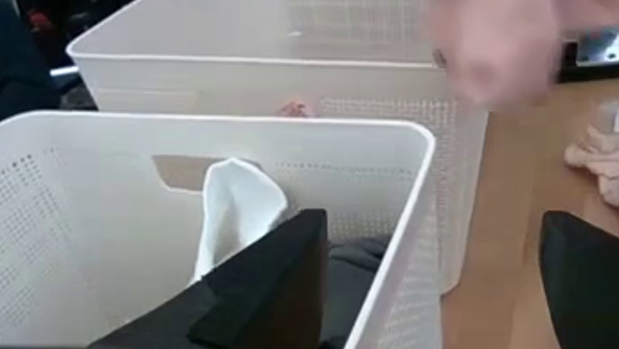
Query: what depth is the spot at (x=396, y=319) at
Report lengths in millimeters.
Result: 227mm.
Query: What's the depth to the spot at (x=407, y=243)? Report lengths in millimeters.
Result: 227mm.
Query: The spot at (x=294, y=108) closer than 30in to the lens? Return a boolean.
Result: True
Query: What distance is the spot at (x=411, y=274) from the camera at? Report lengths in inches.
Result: 9.5in.
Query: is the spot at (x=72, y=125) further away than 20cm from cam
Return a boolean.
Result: True
